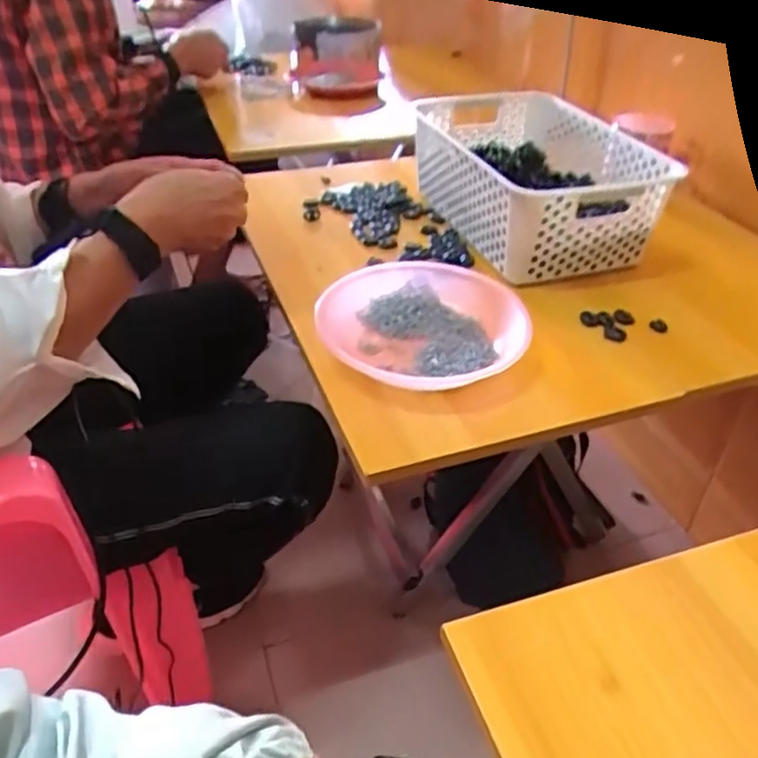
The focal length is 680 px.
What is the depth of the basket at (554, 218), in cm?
79.8
